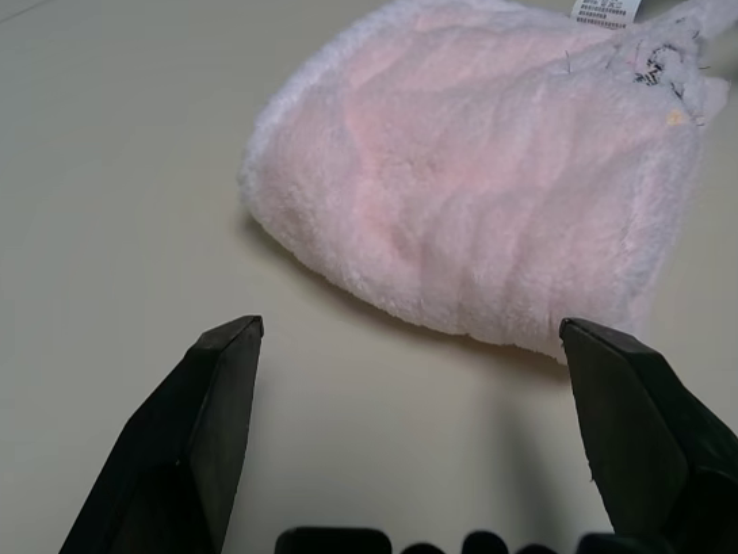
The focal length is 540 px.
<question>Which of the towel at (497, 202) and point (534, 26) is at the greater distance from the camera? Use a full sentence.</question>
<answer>Given the towel at (497, 202) and point (534, 26), the farther one from the lens is point (534, 26).</answer>
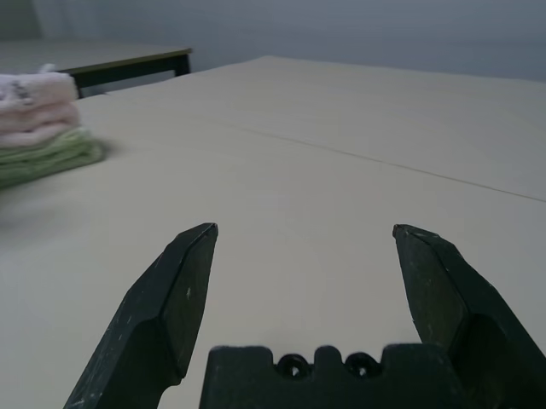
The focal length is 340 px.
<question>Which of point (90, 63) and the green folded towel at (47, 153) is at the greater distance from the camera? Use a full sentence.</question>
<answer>Given point (90, 63) and the green folded towel at (47, 153), the farther one from the lens is point (90, 63).</answer>
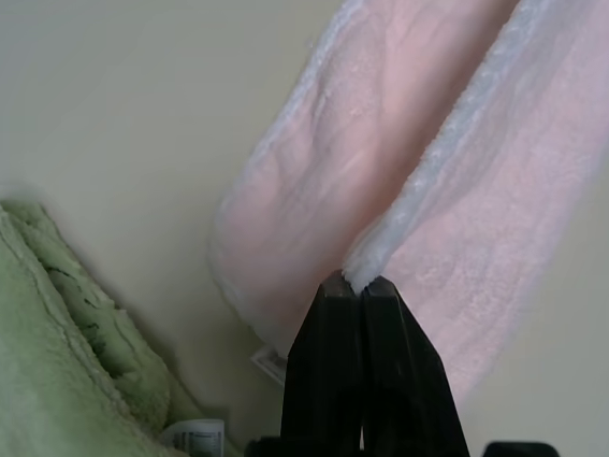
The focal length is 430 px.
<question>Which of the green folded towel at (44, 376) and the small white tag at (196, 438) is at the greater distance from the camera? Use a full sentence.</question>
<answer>Given the green folded towel at (44, 376) and the small white tag at (196, 438), the farther one from the lens is the small white tag.</answer>
